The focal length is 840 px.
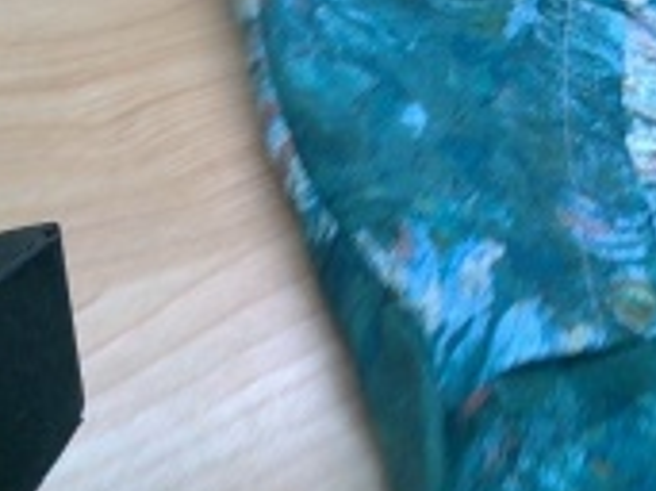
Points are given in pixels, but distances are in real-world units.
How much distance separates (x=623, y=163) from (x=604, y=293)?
45mm

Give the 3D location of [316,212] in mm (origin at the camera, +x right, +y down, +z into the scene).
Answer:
(-2, -7, 184)

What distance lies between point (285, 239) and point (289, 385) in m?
0.037

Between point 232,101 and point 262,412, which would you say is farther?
point 232,101

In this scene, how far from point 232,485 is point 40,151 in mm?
93

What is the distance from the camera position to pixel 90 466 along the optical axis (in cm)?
15.7

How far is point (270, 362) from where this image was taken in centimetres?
17.4

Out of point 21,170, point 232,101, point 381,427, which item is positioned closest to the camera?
point 381,427

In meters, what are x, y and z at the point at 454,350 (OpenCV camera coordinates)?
(0.025, 0.021, 0.164)

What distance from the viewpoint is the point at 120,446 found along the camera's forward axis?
159 mm

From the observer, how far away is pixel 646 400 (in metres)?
0.175

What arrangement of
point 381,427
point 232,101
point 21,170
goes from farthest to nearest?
1. point 232,101
2. point 21,170
3. point 381,427

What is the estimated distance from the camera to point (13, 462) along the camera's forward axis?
0.254ft

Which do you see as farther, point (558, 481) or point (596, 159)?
point (596, 159)

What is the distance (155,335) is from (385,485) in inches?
2.18

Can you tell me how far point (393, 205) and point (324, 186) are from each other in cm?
1.6

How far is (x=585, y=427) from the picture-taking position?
0.561ft

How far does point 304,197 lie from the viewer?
0.615 feet

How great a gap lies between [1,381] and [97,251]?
0.113 meters

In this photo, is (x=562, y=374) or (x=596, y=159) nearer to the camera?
(x=562, y=374)

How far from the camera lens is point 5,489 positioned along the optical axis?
0.250 feet

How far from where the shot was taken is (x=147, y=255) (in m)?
0.186

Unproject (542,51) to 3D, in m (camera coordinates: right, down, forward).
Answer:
(0.063, -0.057, 0.237)
